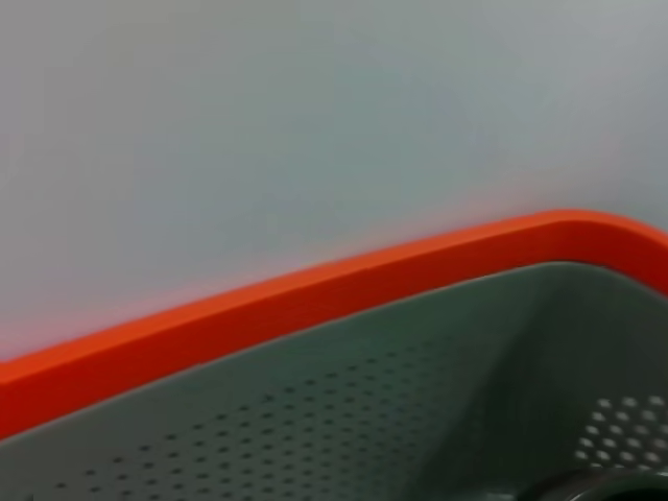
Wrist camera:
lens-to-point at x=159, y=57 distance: 16.4 centimeters.
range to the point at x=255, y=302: 22.3 centimeters.
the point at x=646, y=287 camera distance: 27.8 centimeters.
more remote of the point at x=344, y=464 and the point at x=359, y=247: The point at x=344, y=464.
